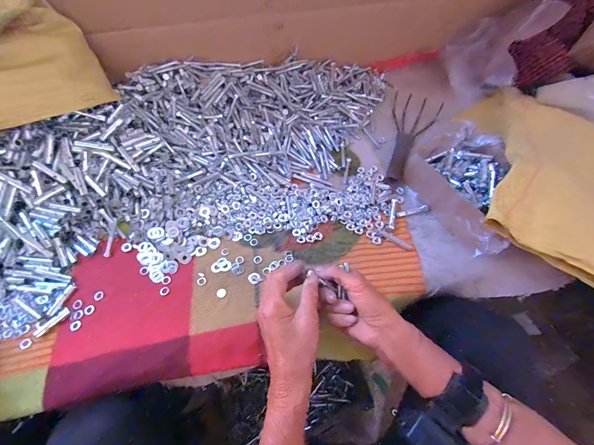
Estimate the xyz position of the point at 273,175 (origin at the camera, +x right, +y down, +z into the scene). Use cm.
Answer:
(-4.1, -8.0, 46.5)

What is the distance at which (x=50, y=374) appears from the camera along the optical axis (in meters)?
0.335

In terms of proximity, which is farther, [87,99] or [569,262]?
[87,99]

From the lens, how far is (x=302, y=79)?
54.9cm

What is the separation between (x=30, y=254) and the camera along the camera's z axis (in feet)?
1.268

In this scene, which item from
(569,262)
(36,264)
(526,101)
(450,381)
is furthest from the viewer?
(526,101)

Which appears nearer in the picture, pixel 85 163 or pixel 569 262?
pixel 569 262

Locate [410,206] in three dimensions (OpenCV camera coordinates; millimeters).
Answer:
(192, -26, 459)

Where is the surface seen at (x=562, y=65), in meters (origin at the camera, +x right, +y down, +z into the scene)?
(0.459, -0.273, 0.469)

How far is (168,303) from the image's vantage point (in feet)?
1.238

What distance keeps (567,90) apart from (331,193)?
0.437 metres

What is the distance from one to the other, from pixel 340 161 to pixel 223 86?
26.6cm

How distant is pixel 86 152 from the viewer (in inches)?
16.30

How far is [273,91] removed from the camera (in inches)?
21.14

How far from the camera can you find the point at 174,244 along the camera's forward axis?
16.14 inches

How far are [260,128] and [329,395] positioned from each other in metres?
0.590

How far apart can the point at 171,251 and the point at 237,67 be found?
379 millimetres

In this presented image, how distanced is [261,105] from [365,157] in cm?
23.5

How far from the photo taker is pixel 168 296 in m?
0.382

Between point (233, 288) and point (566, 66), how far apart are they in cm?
66.9

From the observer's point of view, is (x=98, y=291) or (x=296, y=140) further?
(x=296, y=140)

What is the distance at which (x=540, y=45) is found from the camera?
48.2 cm

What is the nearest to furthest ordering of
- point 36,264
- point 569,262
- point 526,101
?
point 569,262 < point 36,264 < point 526,101
